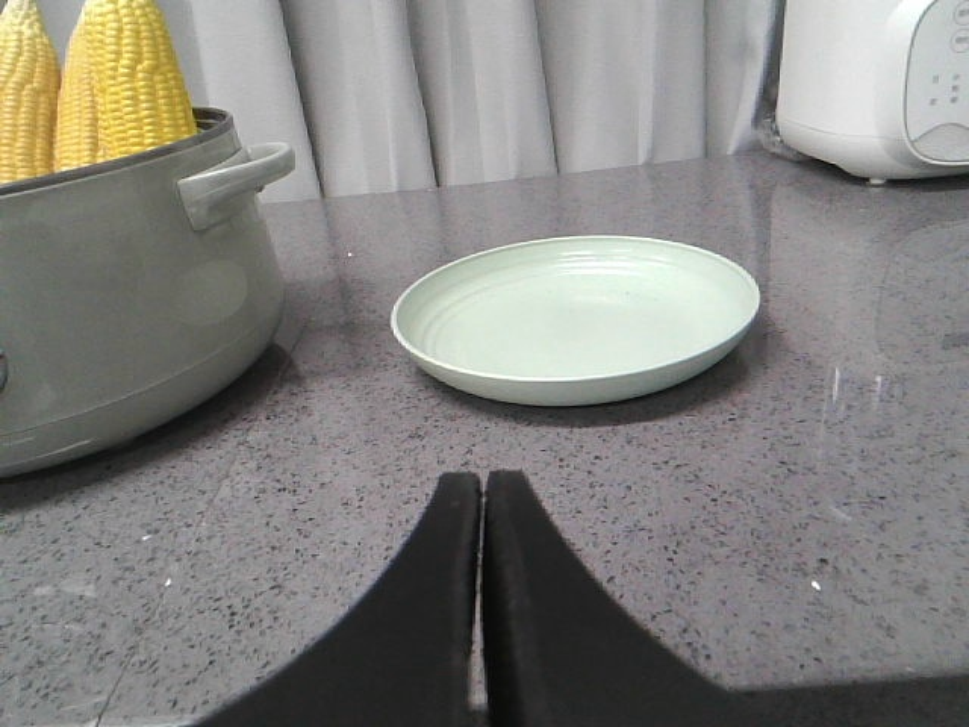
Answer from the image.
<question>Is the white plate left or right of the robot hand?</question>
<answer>right</answer>
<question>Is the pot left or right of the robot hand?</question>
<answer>left</answer>
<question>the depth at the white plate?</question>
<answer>0.435 metres</answer>
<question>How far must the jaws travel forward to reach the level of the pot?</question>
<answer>0.219 metres</answer>
